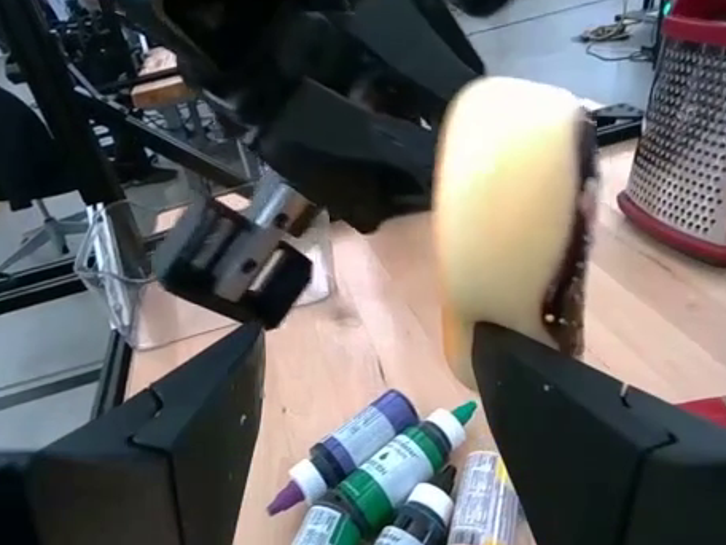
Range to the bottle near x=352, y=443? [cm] Somewhere near 34.6 centimeters.
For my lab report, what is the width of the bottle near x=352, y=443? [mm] Just about 29 millimeters.
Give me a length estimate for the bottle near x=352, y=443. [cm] I'd say 12.0 centimeters.
